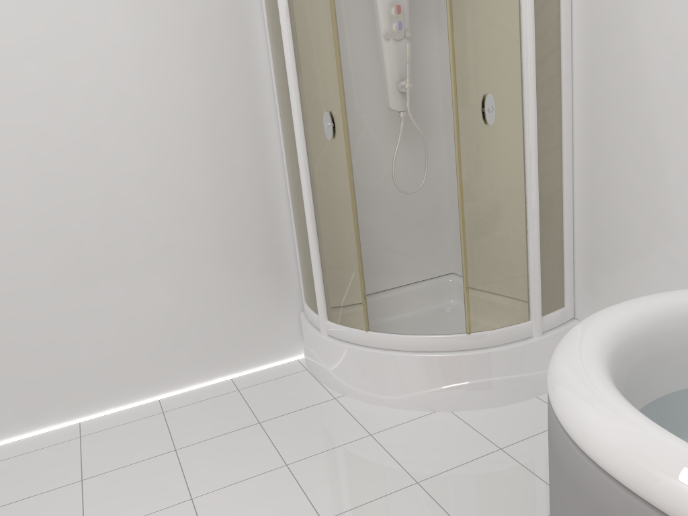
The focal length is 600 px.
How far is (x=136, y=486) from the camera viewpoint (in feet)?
6.78

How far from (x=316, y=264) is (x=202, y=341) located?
69 cm

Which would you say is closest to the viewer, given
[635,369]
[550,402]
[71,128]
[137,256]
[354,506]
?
[550,402]

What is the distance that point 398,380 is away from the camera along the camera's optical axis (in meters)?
2.34

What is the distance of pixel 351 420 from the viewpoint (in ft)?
7.64

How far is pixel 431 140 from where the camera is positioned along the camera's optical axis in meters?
2.98

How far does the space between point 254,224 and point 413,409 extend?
1.08 m

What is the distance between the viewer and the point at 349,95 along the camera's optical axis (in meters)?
2.75

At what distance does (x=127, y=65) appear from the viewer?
2370mm

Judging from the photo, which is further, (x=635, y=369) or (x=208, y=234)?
(x=208, y=234)

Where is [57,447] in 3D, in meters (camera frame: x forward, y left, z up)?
(2.38, 1.15, -0.76)

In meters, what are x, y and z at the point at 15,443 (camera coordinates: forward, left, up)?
(2.45, 1.35, -0.76)

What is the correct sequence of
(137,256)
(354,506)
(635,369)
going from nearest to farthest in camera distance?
1. (635,369)
2. (354,506)
3. (137,256)

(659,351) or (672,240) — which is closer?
(659,351)

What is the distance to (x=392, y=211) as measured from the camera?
297cm

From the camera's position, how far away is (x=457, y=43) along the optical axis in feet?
6.49

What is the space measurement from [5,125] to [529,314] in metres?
2.12

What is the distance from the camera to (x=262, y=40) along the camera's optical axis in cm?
257

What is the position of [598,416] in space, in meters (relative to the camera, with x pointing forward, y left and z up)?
(1.03, -0.44, -0.27)

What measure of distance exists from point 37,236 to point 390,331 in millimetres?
1583

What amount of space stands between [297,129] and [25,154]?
1.04 meters

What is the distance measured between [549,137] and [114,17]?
5.66 feet

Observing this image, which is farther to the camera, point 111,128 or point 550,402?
point 111,128
